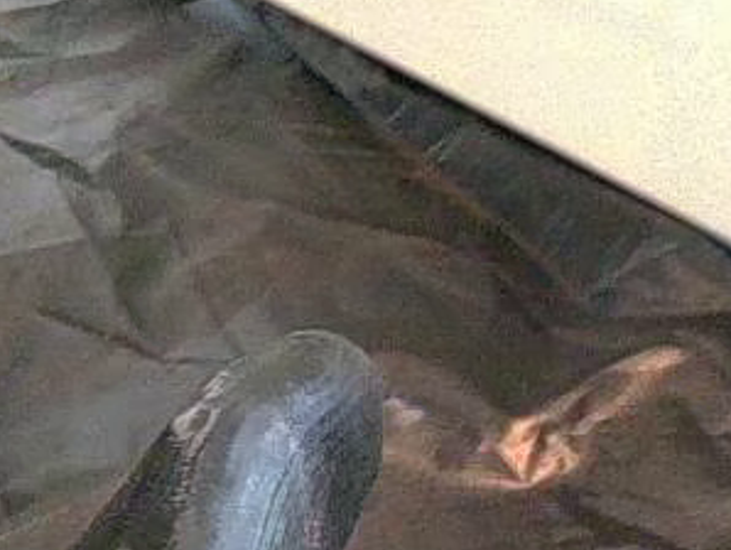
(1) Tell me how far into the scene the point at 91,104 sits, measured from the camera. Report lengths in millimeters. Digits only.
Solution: 379
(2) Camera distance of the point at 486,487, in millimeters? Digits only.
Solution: 216
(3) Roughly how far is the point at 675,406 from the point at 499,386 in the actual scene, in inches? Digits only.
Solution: 1.7
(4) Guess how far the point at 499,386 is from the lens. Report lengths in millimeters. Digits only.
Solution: 245
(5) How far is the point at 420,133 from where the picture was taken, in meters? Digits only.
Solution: 0.357
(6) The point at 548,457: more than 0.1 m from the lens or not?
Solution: yes
